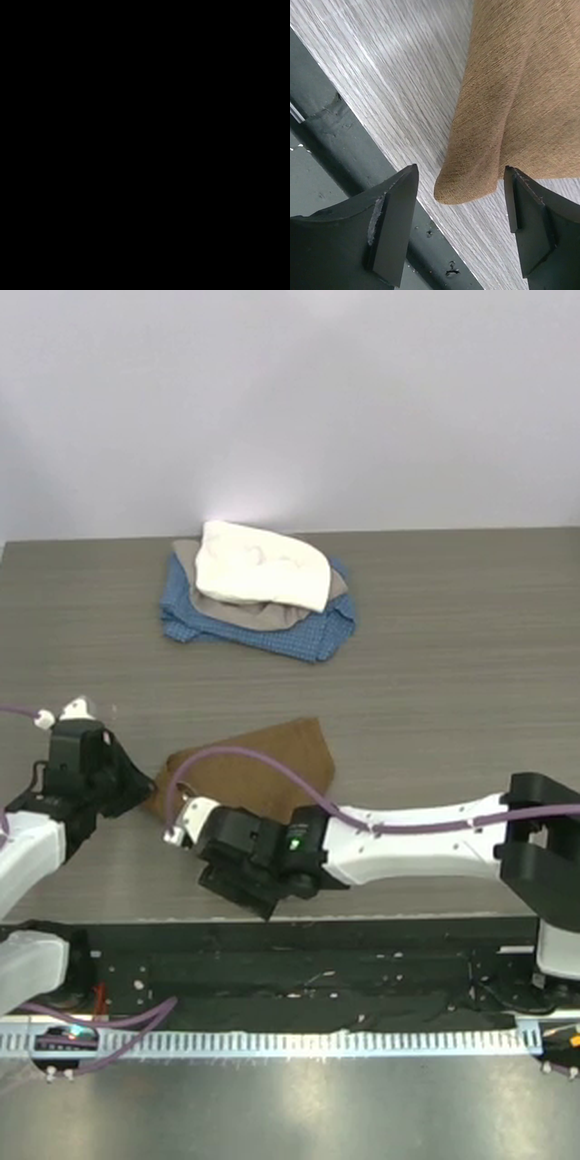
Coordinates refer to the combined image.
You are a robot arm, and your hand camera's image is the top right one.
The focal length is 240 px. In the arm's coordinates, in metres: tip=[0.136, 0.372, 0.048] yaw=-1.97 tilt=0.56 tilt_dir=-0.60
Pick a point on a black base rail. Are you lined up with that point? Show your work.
Black base rail: at (322, 158)
Going straight down, the gripper lands at: (460, 170)
Error right in the image ~ -0.098 m
Error up in the image ~ -0.001 m
Image right, in the arm's axes = (cos(yaw), sin(yaw)) = (cos(-1.97), sin(-1.97)) = (-0.389, -0.921)
Image up, in the arm's axes = (-sin(yaw), cos(yaw)) = (0.921, -0.389)
Move = error right * image right + error up * image up = -0.098 * (-0.389, -0.921) + (-0.001) * (0.921, -0.389) = (0.037, 0.091) m
Goal = tip + move = (0.136, 0.372) + (0.037, 0.091) = (0.173, 0.463) m
Length of the move = sqrt(0.037**2 + 0.091**2) = 0.098 m
Lined up (within 0.02 m)? 0.098 >= 0.02, so no
